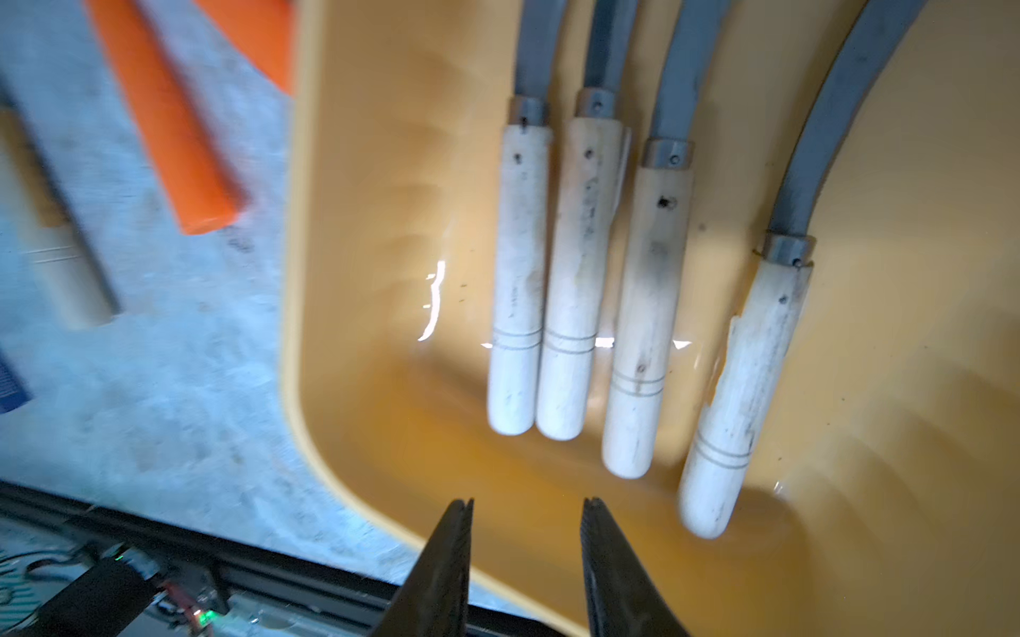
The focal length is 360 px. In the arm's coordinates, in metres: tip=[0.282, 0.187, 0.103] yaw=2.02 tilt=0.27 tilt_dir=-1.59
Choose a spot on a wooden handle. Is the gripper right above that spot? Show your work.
Wooden handle: at (734, 410)
Going straight down, the gripper lands at: (558, 382)
Offset right in the image ≈ 0.073 m
Offset up in the image ≈ -0.005 m
Image right, in the arm's axes = (cos(yaw), sin(yaw)) = (cos(2.02), sin(2.02)) = (-0.434, 0.901)
Image up, in the arm's axes = (-sin(yaw), cos(yaw)) = (-0.901, -0.434)
Move = offset right * image right + offset up * image up = 0.073 * (-0.434, 0.901) + (-0.005) * (-0.901, -0.434) = (-0.027, 0.068) m
Target = tip + move = (0.282, 0.187) + (-0.027, 0.068) = (0.255, 0.255) m
Length of the move = sqrt((-0.027)^2 + 0.068^2) = 0.073 m
Lined up (within 0.02 m)? 0.073 >= 0.02, so no
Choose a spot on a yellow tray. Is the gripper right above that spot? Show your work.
Yellow tray: at (869, 540)
Going straight down, the gripper lands at: (558, 382)
Offset right in the image ≈ 0.131 m
Offset up in the image ≈ -0.052 m
Image right, in the arm's axes = (cos(yaw), sin(yaw)) = (cos(2.02), sin(2.02)) = (-0.434, 0.901)
Image up, in the arm's axes = (-sin(yaw), cos(yaw)) = (-0.901, -0.434)
Move = offset right * image right + offset up * image up = 0.131 * (-0.434, 0.901) + (-0.052) * (-0.901, -0.434) = (-0.010, 0.141) m
Target = tip + move = (0.282, 0.187) + (-0.010, 0.141) = (0.272, 0.328) m
Length of the move = sqrt((-0.010)^2 + 0.141^2) = 0.141 m
Lined up (within 0.02 m)? 0.141 >= 0.02, so no
